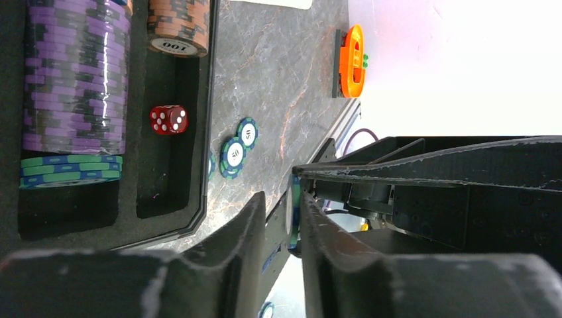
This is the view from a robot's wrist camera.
**In this image, which is closer: the spot at pixel 282,28 or the spot at pixel 289,285?**
The spot at pixel 282,28

**Tell me the distance from the viewpoint to the spot at pixel 419,205. (in inches)**
Roughly 6.7 inches

**How much farther than the spot at pixel 124,240 is the spot at pixel 156,75 from the camera? (in inches)**
Roughly 1.3 inches

